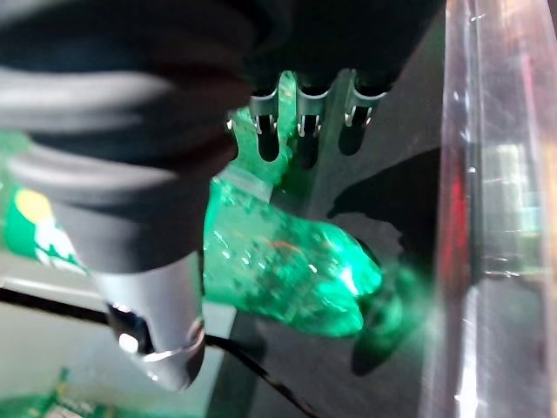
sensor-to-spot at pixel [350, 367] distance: 18cm.
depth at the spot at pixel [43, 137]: 5cm.
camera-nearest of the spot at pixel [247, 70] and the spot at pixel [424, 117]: The spot at pixel [247, 70].
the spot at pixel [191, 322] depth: 9cm.
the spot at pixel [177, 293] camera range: 8cm.
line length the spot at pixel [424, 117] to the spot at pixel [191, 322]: 20cm.
